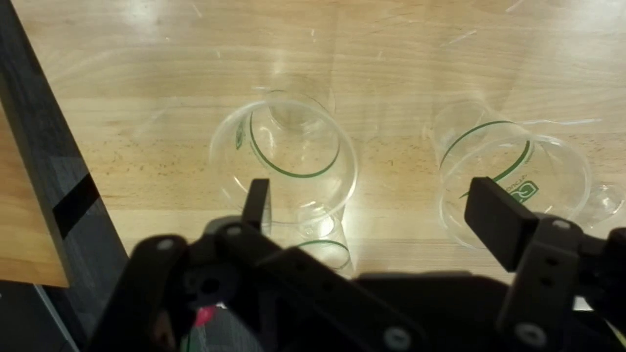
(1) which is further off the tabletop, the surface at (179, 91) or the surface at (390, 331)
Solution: the surface at (390, 331)
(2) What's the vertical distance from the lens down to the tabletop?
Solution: 29.7 centimetres
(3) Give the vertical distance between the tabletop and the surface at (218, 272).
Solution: 22.7 centimetres
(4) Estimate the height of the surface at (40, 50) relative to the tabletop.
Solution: 0.0 centimetres
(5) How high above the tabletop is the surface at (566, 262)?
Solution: 23.3 centimetres
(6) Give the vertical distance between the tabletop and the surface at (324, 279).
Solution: 24.1 centimetres
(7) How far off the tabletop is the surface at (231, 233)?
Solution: 21.8 centimetres
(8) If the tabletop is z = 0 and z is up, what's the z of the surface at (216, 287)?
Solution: 22.8 centimetres
